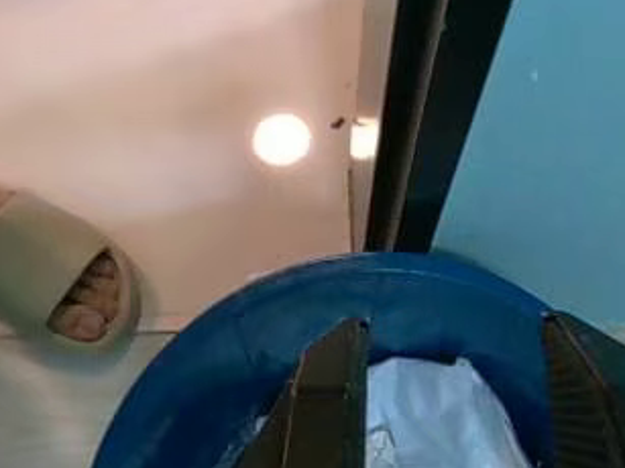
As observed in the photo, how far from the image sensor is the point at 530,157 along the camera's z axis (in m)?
0.393

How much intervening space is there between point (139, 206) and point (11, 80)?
7.59 inches

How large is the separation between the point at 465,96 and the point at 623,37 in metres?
0.067

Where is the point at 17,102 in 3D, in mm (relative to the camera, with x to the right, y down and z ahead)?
(-286, -128, 829)

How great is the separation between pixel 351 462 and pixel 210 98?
2.552ft

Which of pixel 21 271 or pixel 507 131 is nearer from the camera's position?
pixel 507 131

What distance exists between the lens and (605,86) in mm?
338

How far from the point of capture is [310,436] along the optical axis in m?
0.082

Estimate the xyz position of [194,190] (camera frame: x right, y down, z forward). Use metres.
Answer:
(-0.110, -0.041, 0.793)

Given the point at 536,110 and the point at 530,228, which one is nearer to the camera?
the point at 536,110

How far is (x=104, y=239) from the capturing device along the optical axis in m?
0.735

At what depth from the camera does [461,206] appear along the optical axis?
441 mm

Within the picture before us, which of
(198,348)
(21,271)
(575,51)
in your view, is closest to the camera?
(575,51)

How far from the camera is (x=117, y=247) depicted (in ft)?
2.429

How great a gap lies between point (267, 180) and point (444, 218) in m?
0.364

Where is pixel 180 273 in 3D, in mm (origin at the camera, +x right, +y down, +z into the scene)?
(-118, 36, 757)

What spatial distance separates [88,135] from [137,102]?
2.27 inches

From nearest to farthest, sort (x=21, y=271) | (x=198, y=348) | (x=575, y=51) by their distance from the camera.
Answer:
(x=575, y=51)
(x=198, y=348)
(x=21, y=271)

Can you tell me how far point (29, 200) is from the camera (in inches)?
28.44

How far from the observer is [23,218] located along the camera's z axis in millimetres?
706

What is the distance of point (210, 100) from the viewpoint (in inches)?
32.85

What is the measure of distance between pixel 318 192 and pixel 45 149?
0.862 ft

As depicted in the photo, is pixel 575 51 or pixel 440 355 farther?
pixel 440 355
